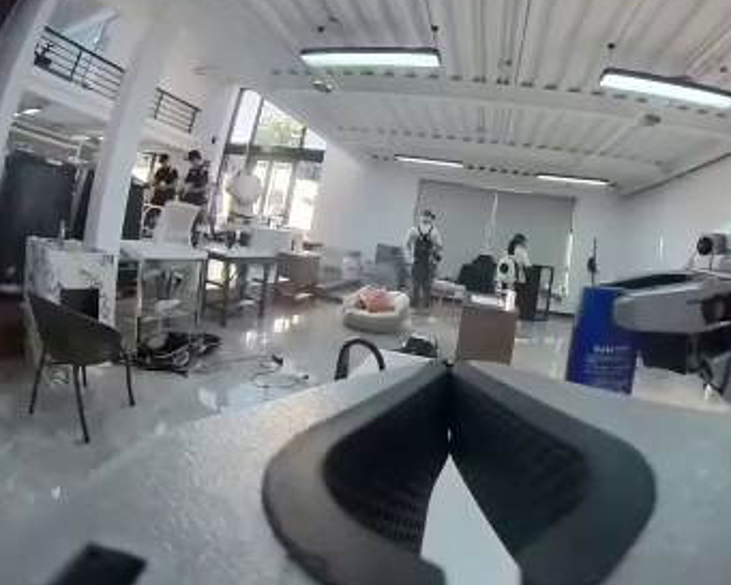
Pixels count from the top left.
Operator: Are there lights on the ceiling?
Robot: Yes, there are.
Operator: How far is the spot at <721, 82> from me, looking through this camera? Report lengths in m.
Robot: 1.30 m
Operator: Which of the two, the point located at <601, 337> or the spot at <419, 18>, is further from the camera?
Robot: The spot at <419, 18>
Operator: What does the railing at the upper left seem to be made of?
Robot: Dark metal
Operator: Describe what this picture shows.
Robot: A gripper's dark jaws are over a pale surface in the foreground, with a bright, white-walled room behind them holding tables, a chair, a beanbag and several people.
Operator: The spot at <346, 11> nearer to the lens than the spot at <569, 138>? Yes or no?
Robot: Yes
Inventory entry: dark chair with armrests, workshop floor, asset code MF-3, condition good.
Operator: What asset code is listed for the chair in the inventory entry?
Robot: MF-3
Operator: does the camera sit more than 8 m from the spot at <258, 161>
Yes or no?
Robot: No
